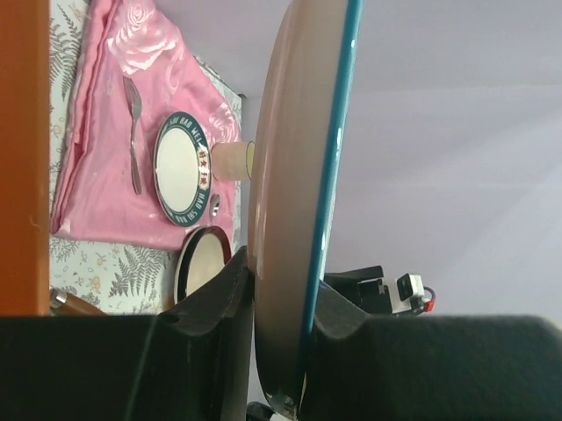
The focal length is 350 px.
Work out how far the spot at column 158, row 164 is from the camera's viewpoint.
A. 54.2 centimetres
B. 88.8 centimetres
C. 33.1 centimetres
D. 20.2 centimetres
A
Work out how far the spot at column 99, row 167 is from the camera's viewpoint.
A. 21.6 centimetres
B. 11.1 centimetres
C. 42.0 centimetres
C
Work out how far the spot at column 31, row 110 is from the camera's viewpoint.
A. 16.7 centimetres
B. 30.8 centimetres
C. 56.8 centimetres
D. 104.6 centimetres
A
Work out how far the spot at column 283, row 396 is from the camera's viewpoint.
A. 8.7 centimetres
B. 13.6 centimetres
A
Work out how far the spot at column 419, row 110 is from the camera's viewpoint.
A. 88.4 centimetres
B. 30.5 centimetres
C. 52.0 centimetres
A
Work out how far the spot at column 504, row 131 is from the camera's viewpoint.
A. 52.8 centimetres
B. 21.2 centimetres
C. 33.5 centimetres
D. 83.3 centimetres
D
